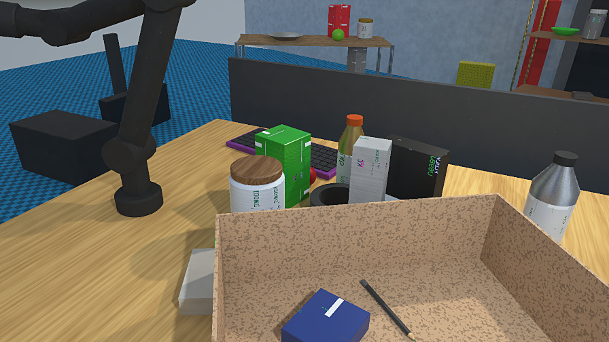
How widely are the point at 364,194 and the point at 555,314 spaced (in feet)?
0.895

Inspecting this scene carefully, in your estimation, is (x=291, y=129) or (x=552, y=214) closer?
(x=552, y=214)

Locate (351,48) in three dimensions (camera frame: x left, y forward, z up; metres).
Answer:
(-0.247, 2.102, 0.641)

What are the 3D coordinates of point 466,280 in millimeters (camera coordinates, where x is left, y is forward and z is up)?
(-236, 586, -160)

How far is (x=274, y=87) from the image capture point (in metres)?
1.166

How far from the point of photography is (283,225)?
1.764 ft

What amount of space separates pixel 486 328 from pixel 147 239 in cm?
51.7

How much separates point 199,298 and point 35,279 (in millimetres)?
259

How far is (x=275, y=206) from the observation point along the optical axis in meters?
0.628

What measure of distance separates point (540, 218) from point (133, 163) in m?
0.648

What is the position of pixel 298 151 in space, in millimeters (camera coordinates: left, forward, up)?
(10, 721, 35)

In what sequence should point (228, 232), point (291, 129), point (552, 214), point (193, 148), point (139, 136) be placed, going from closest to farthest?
point (228, 232) < point (552, 214) < point (139, 136) < point (291, 129) < point (193, 148)

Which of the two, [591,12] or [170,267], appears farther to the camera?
[591,12]

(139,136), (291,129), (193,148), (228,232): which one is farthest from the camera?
(193,148)

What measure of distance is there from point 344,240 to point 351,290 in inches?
2.76

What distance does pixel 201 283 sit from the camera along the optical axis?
0.532m

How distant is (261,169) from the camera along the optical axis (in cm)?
61.8

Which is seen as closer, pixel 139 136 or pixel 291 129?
pixel 139 136

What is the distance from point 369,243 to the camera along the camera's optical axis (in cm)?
57.8

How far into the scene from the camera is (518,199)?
805 mm

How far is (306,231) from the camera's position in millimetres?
548

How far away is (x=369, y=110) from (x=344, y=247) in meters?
0.577

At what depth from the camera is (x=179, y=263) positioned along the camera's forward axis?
0.610 m
